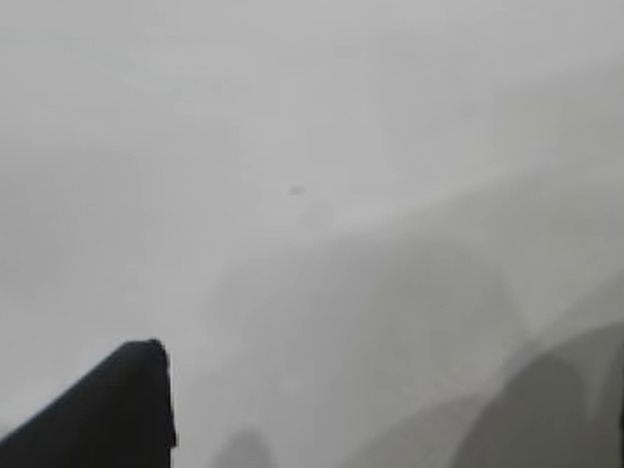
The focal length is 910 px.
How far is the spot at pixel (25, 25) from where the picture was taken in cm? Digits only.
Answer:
29.5
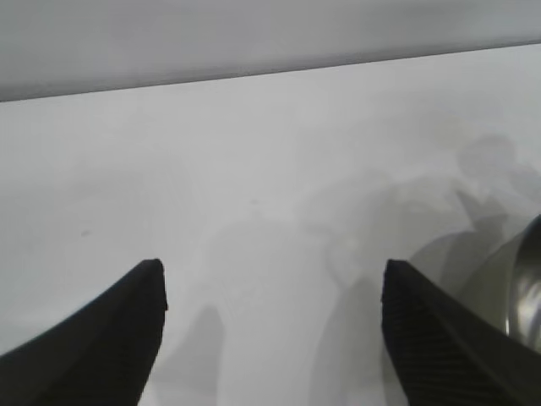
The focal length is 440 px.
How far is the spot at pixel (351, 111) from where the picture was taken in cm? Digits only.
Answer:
40.0
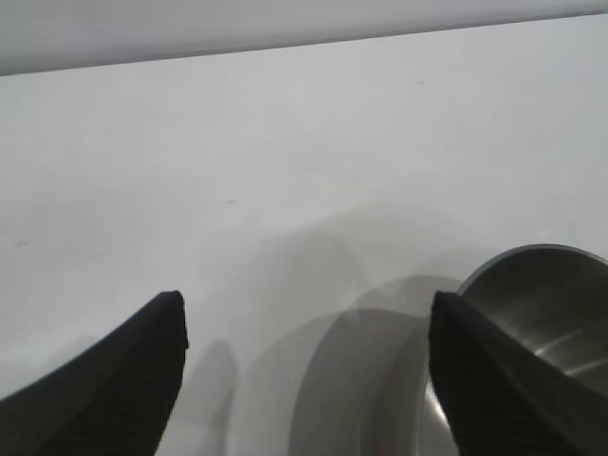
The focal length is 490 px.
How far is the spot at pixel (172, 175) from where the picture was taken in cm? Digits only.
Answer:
29.1
